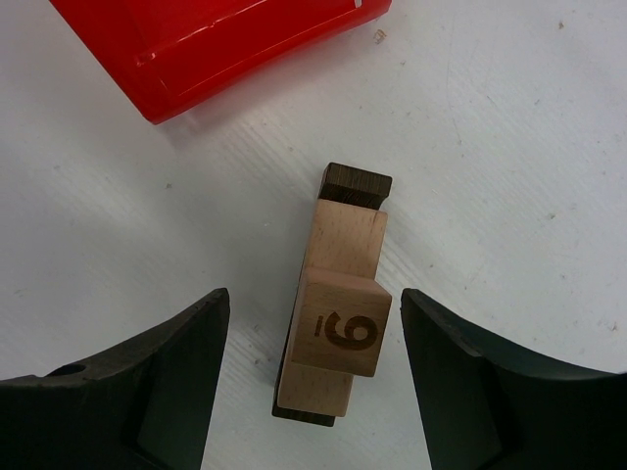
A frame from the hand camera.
(1) Work out how far the gripper fingertips are from the wood block tower at <338, 294>. (Unit: m)
Solution: 0.020 m
